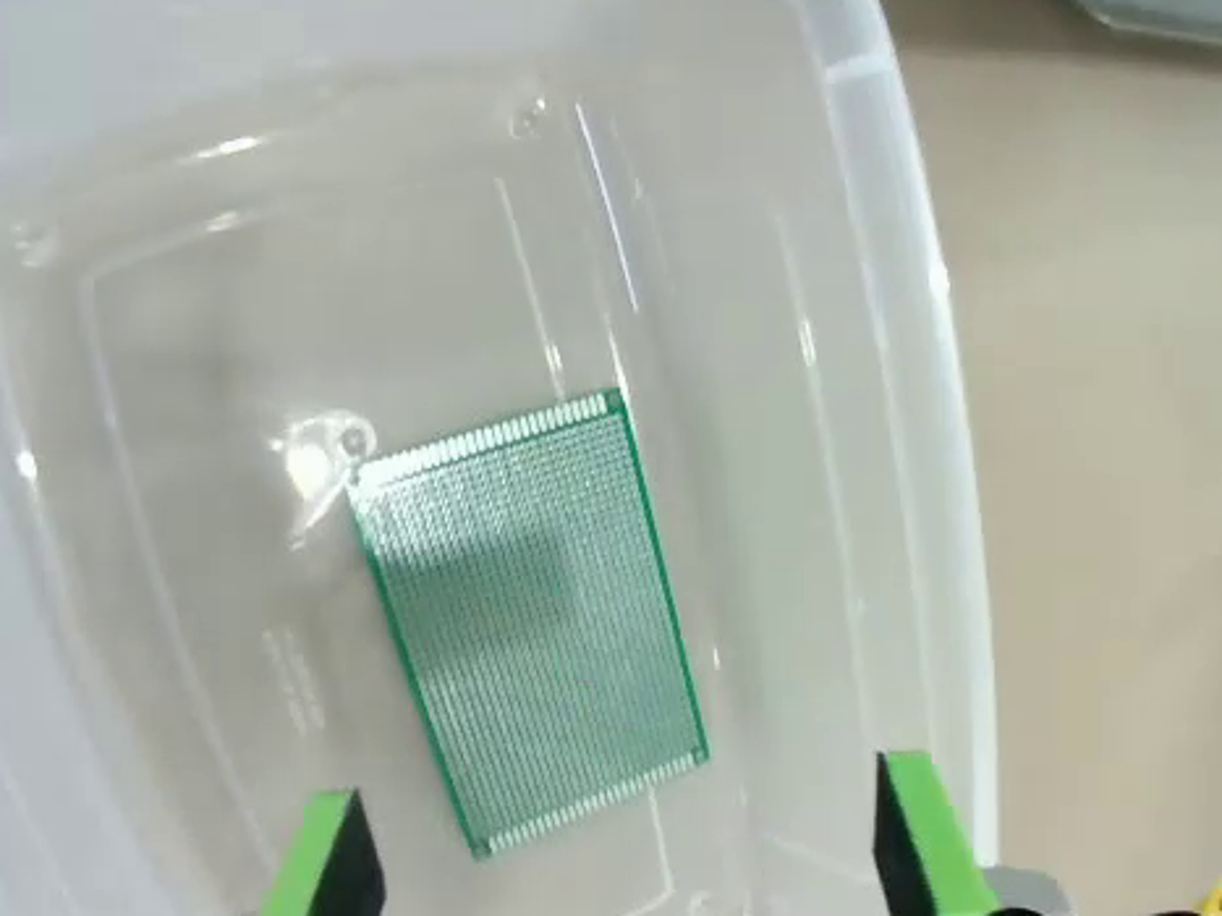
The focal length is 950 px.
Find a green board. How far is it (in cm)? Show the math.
Pixel: (529, 621)
Opposite edges: (404, 667), (668, 582)
Size in the image = √((668 - 404)² + (667 - 582)²) = 277 px
Actual size ≈ 8.2 cm
Distance from the camera = focal length × actual size / size in the image = 950 × 8.2 / 277 = 28.1 cm
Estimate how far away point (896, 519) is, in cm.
20.7
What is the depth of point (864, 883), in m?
0.255
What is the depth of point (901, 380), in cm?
19.2
